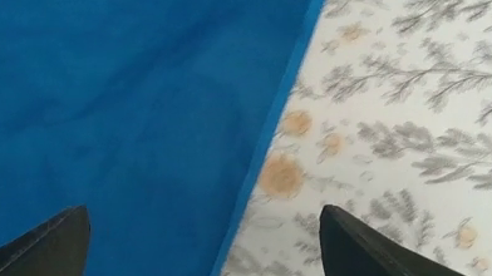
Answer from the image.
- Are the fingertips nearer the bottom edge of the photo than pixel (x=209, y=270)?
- No.
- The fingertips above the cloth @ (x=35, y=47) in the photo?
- No.
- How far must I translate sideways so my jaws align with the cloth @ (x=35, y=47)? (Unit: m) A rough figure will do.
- 0.13 metres left, roughly.
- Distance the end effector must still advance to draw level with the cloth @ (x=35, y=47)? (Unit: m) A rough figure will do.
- Looks like 0.23 metres.
